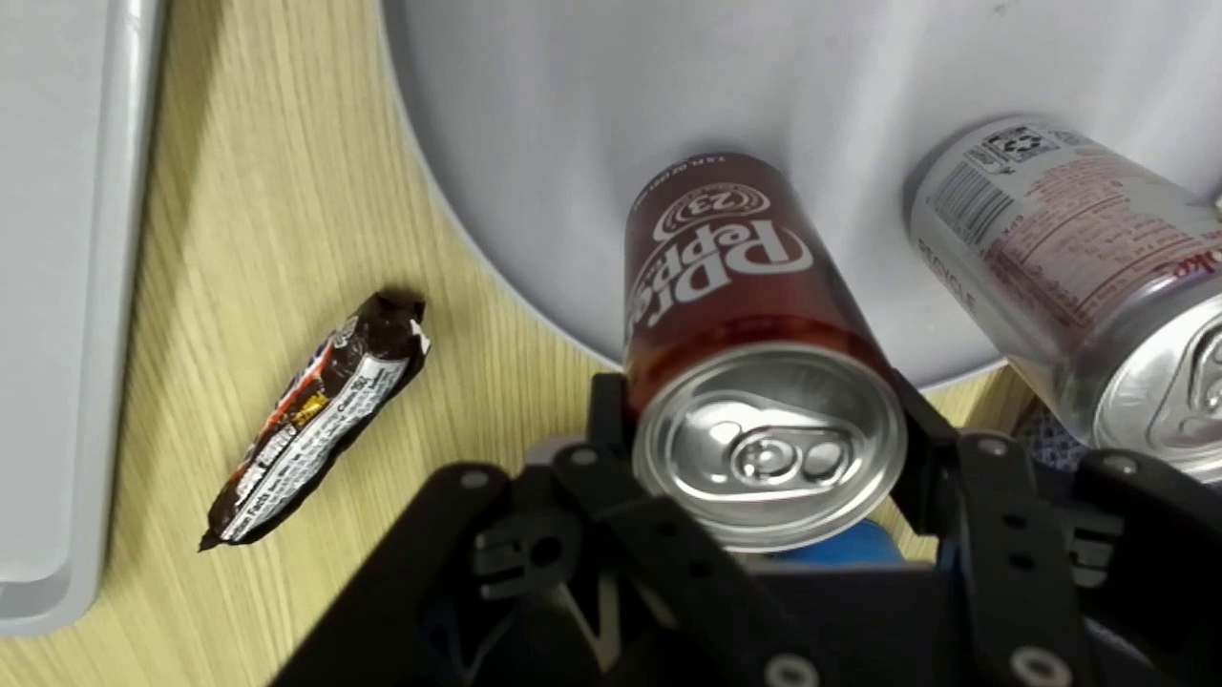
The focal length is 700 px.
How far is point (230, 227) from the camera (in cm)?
24.0
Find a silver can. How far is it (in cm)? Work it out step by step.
Location: (1079, 249)
Opposite edges: (1034, 390), (1156, 174)
Apparent size = sqrt((1156 - 1034)^2 + (390 - 174)^2) = 248 px
Physical size ≈ 6.0 cm
Depth = focal length * physical size / apparent size = 700 * 6.0 / 248 = 16.9 cm
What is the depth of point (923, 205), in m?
0.219
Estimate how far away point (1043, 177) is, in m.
0.181
